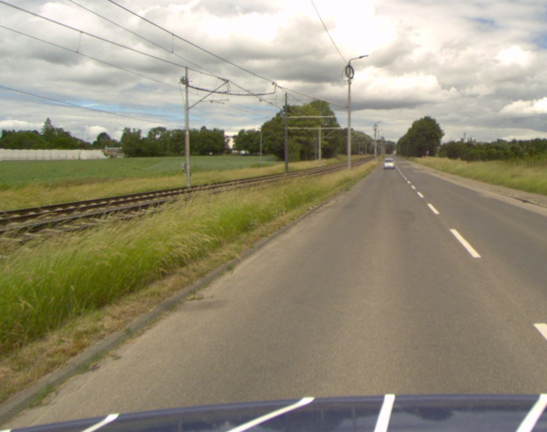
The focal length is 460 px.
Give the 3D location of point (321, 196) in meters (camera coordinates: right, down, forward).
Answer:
(2.10, -0.82, 19.40)

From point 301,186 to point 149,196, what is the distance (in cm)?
1239

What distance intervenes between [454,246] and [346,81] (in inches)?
1006

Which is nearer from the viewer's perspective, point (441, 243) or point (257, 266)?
point (257, 266)

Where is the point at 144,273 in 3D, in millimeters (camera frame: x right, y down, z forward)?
(-1342, 612, 5786)

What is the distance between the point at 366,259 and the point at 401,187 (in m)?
19.1

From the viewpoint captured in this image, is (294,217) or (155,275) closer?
(155,275)

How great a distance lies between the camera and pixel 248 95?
34060 millimetres

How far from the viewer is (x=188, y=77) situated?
34.7 m

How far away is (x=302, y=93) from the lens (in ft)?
108

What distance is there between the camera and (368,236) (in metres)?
10.1

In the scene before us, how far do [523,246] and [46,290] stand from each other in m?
7.37

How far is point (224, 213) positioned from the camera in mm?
8561

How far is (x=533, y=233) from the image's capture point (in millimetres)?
9397

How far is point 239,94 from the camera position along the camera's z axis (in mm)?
34285

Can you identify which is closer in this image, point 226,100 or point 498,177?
point 498,177

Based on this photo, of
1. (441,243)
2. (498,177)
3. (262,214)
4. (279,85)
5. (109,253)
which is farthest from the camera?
(279,85)

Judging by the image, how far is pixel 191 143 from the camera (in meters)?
35.3

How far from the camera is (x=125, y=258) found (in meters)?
5.83

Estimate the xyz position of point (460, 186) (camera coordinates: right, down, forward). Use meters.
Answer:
(11.11, -1.64, 25.84)

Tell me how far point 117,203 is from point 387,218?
13.5m

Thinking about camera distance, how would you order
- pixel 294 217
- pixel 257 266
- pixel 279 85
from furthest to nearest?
pixel 279 85 → pixel 294 217 → pixel 257 266

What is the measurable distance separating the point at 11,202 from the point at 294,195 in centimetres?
1363
